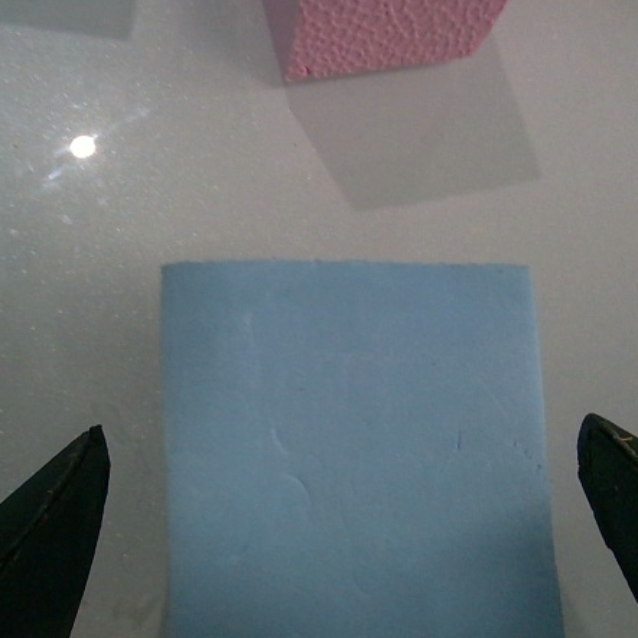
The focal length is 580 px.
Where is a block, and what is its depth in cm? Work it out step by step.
Position in the image: (357, 485)
Edge pixels: (168, 449), (544, 449)
Size in the image = 544 - 168 = 376 px
True size ≈ 5.5 cm
Distance = focal length × true size / size in the image = 580 × 5.5 / 376 = 8.5 cm
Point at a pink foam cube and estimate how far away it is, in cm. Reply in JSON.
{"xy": [351, 9], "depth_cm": 14.4}
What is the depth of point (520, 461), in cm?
8.4
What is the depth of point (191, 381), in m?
0.082
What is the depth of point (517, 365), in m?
0.087
